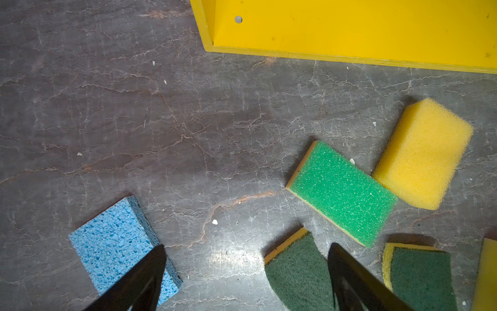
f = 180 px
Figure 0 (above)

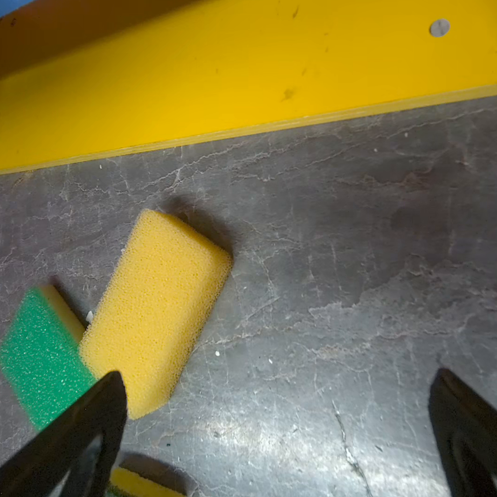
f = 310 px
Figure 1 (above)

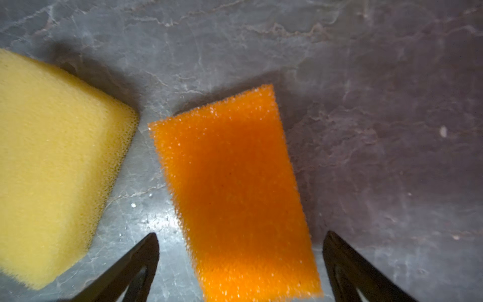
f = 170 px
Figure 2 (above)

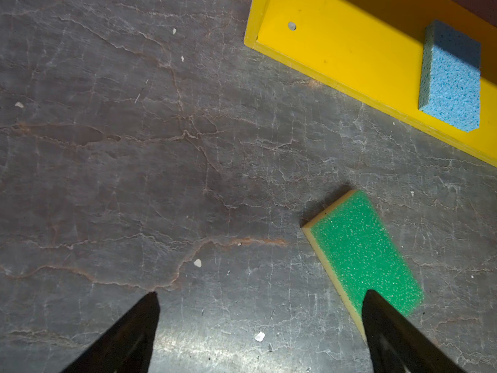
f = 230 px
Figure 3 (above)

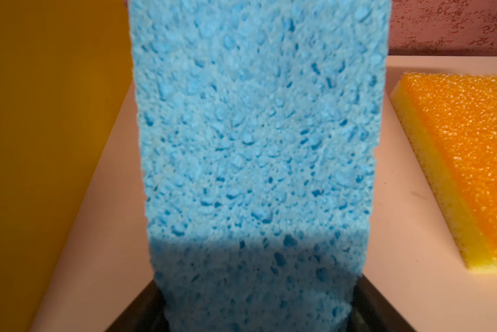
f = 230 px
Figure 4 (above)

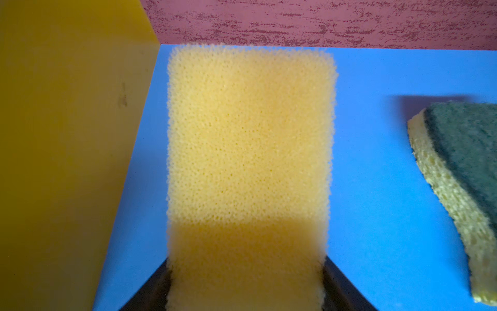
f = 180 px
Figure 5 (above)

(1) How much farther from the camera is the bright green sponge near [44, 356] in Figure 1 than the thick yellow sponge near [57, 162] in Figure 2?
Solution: 156 mm
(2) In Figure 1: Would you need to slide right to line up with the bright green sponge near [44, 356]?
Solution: no
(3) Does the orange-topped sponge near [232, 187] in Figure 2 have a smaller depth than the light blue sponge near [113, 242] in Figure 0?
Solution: yes
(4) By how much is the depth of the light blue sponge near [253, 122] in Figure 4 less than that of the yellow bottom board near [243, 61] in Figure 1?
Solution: 156 mm
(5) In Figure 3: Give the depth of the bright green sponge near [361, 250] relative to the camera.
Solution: around 209 mm
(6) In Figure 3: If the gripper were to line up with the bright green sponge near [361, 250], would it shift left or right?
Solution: right
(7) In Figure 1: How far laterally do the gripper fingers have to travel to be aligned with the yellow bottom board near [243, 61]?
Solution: left: 23 mm
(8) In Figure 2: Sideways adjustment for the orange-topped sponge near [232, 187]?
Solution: left: 4 mm
